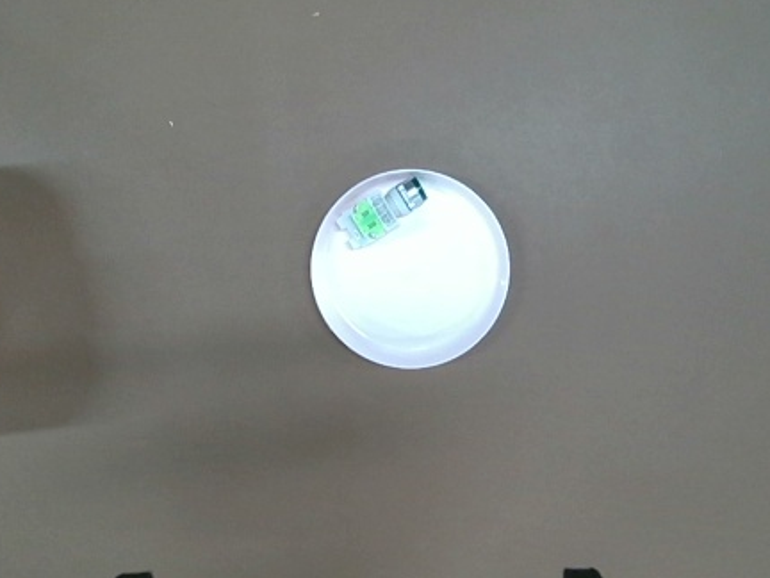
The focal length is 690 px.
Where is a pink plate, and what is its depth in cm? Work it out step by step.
Position in the image: (437, 304)
Edge pixels: (410, 170), (410, 368)
Apparent span = 368 - 170 = 198 px
Actual span ≈ 18.4 cm
Depth = focal length × actual span / apparent span = 690 × 18.4 / 198 = 64.1 cm
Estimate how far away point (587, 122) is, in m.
0.633
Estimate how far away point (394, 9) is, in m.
0.623
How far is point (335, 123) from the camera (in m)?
0.640
